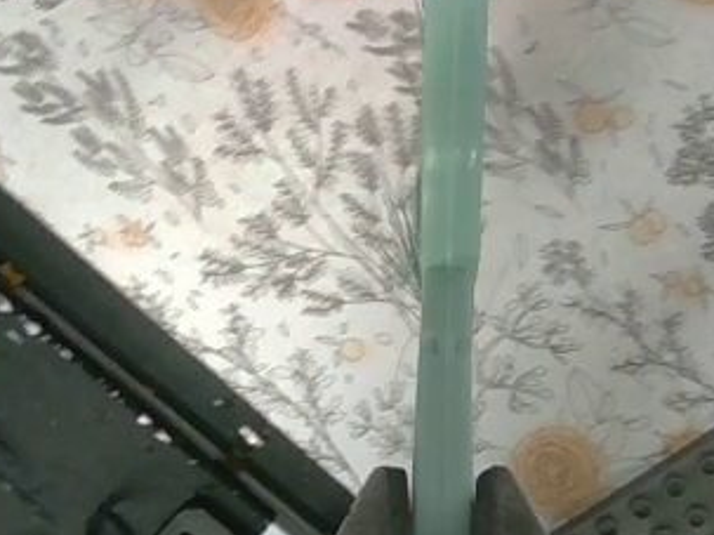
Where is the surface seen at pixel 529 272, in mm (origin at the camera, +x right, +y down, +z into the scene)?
(68, 2, 396)

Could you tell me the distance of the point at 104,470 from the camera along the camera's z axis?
42.7cm

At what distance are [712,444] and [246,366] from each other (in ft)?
0.622

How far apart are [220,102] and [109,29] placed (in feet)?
0.159

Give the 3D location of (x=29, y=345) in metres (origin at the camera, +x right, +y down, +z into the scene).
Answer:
(-0.130, 0.032, 0.421)

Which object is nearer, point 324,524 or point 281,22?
point 281,22

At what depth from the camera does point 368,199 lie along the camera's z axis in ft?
1.309

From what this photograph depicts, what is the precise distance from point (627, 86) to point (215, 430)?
0.717ft

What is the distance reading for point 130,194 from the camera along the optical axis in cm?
40.8

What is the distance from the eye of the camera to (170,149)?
404 millimetres

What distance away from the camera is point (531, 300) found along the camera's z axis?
1.306 ft

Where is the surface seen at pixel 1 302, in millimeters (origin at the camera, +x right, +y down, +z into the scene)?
(-140, 15, 420)

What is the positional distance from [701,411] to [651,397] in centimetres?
2.1

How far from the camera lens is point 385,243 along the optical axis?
0.400 m

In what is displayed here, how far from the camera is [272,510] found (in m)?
0.429

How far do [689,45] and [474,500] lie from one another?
0.301 m

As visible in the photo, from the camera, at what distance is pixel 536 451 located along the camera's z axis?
0.407m

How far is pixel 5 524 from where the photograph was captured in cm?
43.2

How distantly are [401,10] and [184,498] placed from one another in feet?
0.703
